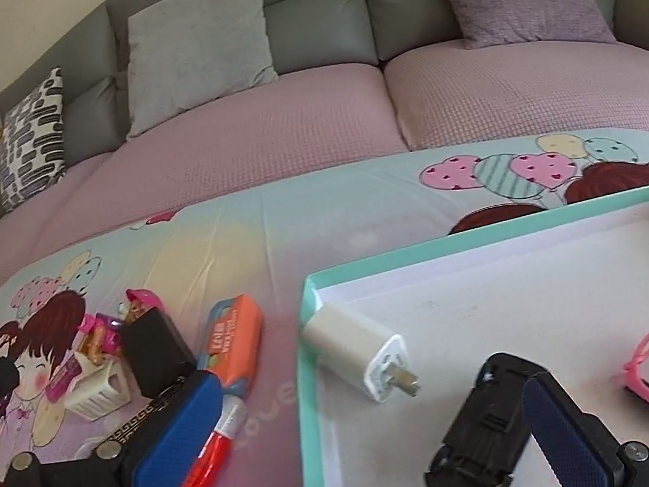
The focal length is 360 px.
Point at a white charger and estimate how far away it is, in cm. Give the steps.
Location: (361, 350)
Edges: (311, 317), (419, 388)
Apparent size = sqrt((419 - 311)^2 + (388 - 317)^2) = 129 px
True size: about 6.2 cm
Depth = focal length * true size / apparent size = 360 * 6.2 / 129 = 17.3 cm
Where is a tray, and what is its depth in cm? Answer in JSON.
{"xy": [563, 289], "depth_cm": 19.9}
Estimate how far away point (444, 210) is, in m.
0.278
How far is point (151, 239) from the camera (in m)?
0.350
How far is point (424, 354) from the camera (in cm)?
19.5
